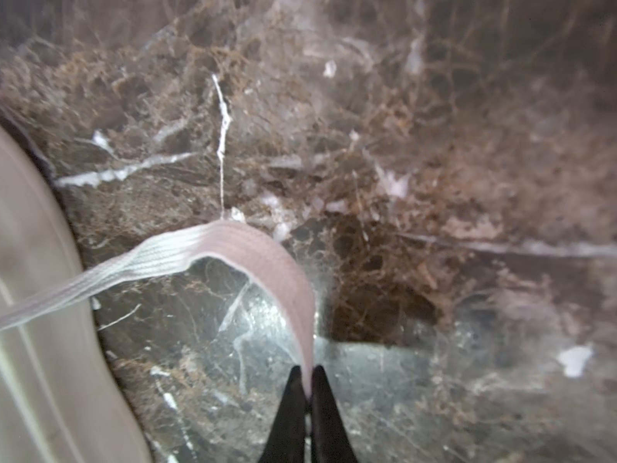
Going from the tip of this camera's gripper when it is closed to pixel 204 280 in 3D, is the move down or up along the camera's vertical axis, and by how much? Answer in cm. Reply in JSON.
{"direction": "up", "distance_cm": 3.0}

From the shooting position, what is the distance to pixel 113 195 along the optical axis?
121mm

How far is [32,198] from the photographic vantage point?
12.2 centimetres

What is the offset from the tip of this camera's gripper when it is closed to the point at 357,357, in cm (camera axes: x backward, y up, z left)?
(-1.2, 0.3, -2.1)

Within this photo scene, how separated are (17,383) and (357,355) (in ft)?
0.504

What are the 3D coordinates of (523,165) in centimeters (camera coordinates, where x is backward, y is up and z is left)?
(-7.2, 1.7, -5.9)

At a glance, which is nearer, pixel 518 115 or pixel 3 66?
pixel 518 115

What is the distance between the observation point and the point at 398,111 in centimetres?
7.7

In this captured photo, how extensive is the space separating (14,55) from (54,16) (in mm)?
33

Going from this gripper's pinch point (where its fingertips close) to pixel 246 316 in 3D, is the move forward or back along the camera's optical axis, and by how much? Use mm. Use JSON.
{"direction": "forward", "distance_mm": 23}

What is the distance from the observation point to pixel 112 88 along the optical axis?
10.5cm

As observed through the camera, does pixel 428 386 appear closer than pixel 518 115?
No

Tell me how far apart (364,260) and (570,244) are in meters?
0.058

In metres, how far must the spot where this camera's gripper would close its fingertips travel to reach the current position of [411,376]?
0.042

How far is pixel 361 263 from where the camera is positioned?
0.309ft

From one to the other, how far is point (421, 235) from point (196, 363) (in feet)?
0.417

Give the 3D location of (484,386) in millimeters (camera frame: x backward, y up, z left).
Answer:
(-93, -52, -63)

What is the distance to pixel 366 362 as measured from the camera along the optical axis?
10.5 centimetres

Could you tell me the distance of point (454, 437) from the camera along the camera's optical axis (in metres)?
0.103

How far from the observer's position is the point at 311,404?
78mm

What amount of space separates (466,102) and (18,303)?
190 mm

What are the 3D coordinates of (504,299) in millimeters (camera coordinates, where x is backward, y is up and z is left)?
(-83, -20, -63)

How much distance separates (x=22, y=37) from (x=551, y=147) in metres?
0.200

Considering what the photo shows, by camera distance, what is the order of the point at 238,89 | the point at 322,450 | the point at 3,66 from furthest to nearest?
the point at 3,66 > the point at 238,89 > the point at 322,450

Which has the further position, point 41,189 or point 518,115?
point 41,189

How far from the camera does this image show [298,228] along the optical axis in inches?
3.85

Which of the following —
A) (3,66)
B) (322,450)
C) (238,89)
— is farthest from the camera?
(3,66)
